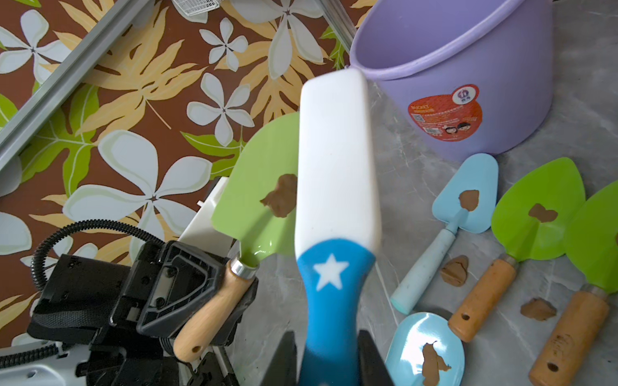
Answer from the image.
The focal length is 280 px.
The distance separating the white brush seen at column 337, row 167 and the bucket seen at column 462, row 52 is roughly 20 cm.
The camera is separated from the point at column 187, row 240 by 27 cm.
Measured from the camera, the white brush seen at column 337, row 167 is 11 cm away.
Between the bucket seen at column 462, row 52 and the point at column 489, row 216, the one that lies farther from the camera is the point at column 489, row 216.
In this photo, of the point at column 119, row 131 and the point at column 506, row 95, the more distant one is the point at column 119, row 131.
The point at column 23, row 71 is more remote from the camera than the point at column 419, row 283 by 15 cm.
